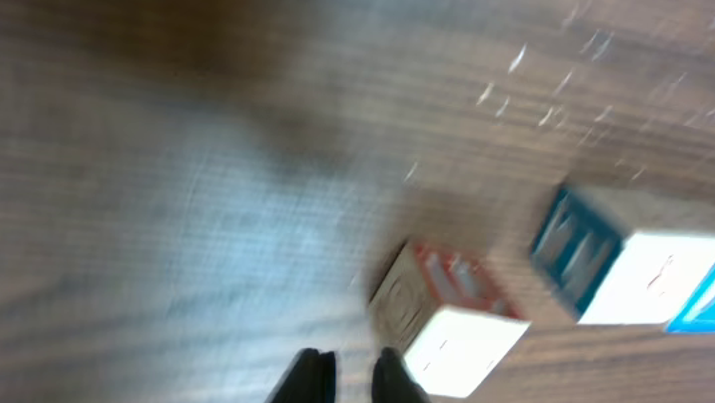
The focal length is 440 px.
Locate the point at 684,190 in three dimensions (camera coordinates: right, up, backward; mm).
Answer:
(107, 3, -145)

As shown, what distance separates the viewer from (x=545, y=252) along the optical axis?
0.14 m

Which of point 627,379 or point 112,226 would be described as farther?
point 627,379

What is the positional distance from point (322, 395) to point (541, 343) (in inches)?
5.29

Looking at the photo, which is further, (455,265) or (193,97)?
(455,265)

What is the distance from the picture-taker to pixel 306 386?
7.2 centimetres

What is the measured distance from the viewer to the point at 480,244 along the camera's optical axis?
141 millimetres

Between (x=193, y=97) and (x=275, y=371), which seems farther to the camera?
(x=275, y=371)

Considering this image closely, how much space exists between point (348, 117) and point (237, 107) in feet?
0.09

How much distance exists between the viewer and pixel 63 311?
12.4 cm

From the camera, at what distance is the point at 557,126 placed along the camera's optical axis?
12.3 centimetres

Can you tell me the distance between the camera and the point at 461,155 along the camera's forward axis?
0.402 feet

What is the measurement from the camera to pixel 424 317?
0.12 m

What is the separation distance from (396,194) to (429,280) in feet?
0.09

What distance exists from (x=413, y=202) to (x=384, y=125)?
0.03 m

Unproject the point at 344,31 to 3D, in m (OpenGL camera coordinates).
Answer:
(-0.003, 0.038, -0.100)

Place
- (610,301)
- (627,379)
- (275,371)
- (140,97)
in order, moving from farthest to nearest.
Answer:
(627,379)
(275,371)
(610,301)
(140,97)

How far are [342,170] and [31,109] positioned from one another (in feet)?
0.24

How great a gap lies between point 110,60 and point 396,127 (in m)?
0.07

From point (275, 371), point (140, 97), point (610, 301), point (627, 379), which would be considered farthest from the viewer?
point (627, 379)

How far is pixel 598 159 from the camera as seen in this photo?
0.433ft

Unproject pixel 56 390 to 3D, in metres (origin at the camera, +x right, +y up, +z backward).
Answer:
(-0.103, -0.064, -0.140)

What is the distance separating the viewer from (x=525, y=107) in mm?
118
